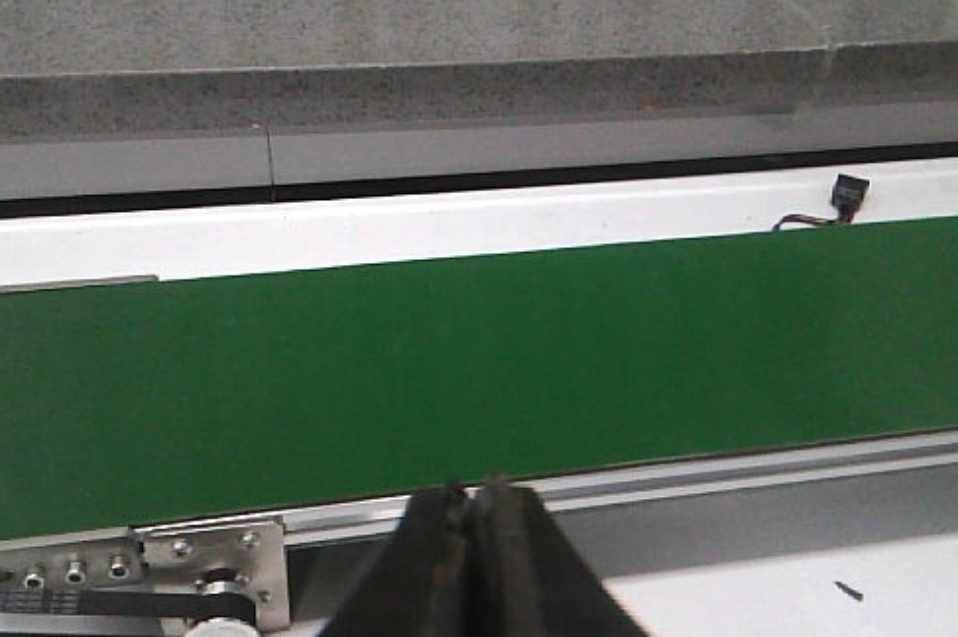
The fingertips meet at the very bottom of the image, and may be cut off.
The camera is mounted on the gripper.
### Work out how far left or right the long green conveyor belt at <162, 402> is from the claw. [cm]
12.5 centimetres left

### Along the approach axis only, how far from the fingertips to the long green conveyor belt at <162, 402> (cm)?
27.4 centimetres

